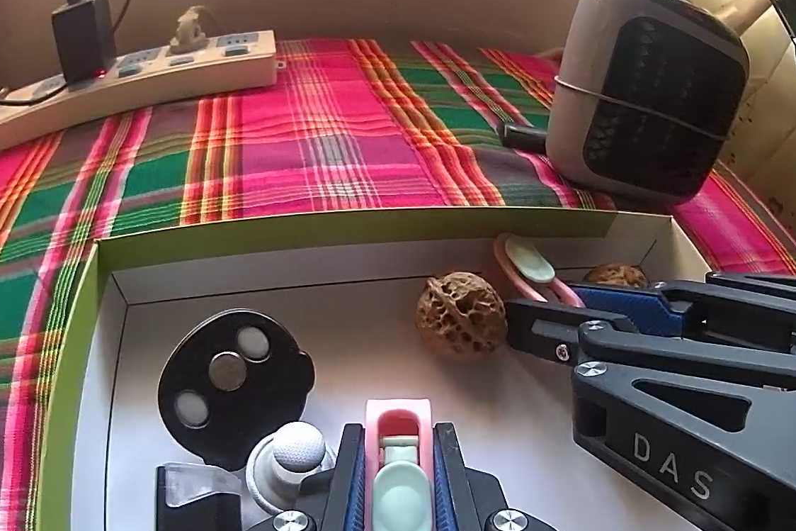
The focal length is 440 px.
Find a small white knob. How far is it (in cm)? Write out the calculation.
Location: (299, 446)
Opposite edges: (272, 447), (326, 447)
Size in pixels = 326 - 272 = 54 px
True size ≈ 1.2 cm
Depth = focal length · true size / size in pixels = 440 · 1.2 / 54 = 9.8 cm
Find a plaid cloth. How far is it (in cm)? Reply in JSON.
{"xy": [362, 123], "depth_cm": 24.9}
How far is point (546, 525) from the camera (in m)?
0.07
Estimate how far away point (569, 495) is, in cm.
12.6
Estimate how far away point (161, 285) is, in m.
0.14
